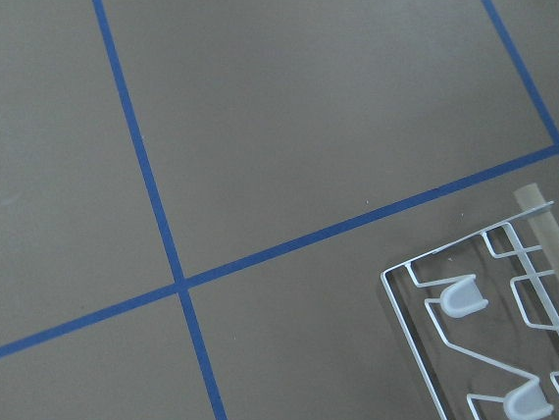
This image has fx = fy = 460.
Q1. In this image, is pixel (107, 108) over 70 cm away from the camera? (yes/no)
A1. no

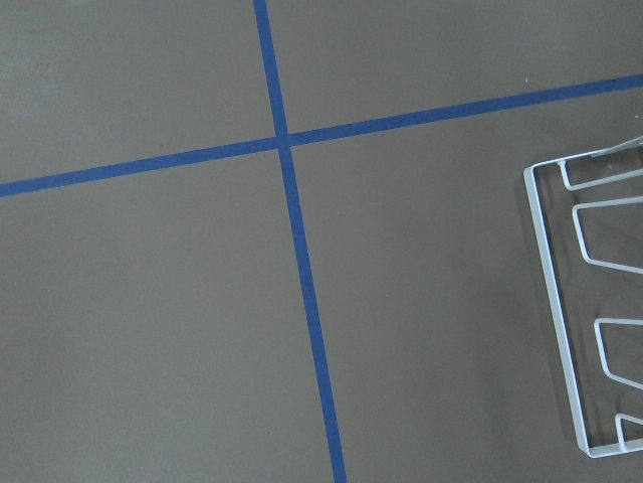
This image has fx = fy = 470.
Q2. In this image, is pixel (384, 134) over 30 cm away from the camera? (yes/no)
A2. yes

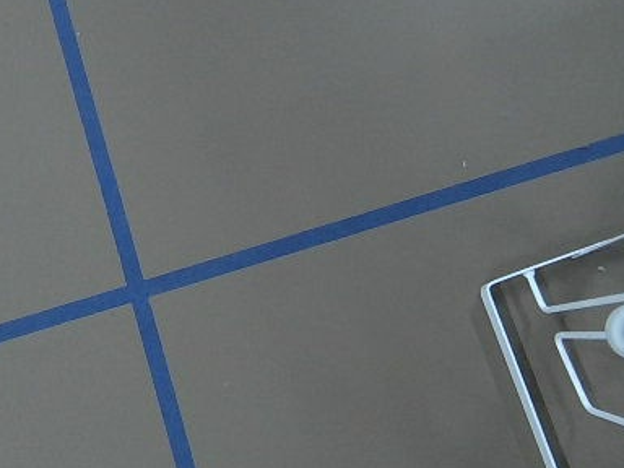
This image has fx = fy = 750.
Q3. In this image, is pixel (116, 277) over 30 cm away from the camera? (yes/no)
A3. yes

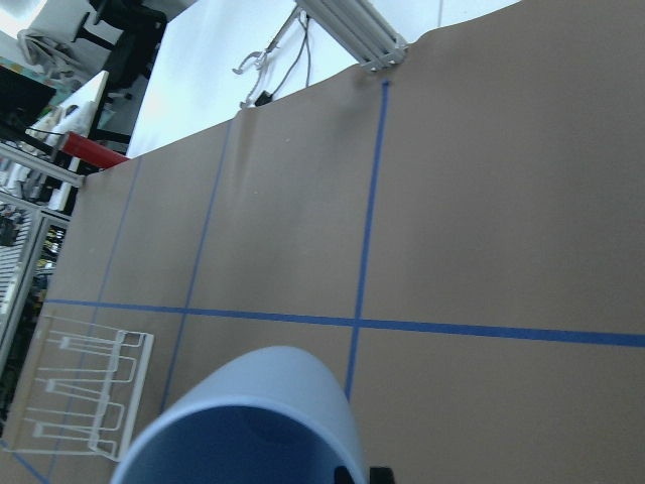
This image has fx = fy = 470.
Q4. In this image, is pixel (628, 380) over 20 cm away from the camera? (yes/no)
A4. yes

